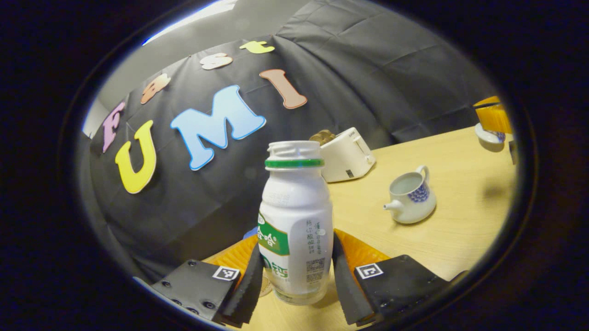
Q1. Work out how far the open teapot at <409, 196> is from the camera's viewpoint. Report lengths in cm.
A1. 17 cm.

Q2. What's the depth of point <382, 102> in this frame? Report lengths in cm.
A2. 59 cm.

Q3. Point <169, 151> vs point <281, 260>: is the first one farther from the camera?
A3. Yes.

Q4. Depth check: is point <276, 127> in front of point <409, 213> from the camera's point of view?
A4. No.

